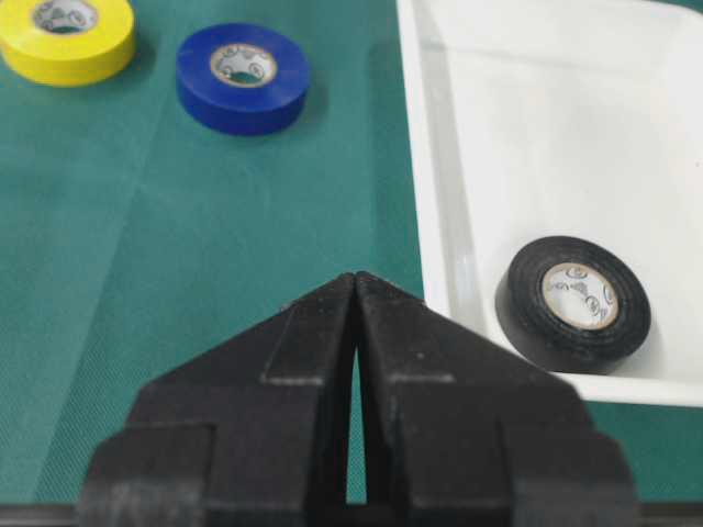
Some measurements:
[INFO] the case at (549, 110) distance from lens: 17 inches.
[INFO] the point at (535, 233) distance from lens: 15 inches.
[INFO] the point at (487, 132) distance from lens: 16 inches.
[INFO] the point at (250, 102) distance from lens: 14 inches.
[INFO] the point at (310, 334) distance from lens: 4 inches.
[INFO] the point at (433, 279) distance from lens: 12 inches.
